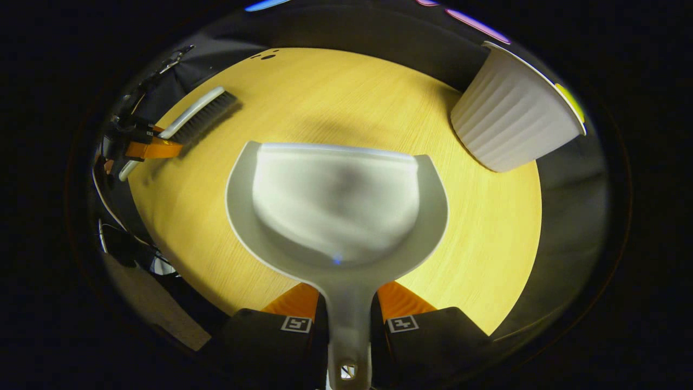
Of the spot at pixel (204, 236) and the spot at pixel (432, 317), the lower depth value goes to the spot at pixel (432, 317).
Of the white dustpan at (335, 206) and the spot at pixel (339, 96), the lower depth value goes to the white dustpan at (335, 206).
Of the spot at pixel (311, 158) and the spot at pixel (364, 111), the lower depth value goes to the spot at pixel (311, 158).
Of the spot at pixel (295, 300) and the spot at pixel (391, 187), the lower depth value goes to the spot at pixel (295, 300).
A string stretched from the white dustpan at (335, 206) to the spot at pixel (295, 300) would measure eleven centimetres.
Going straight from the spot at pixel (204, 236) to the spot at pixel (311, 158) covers twenty centimetres.
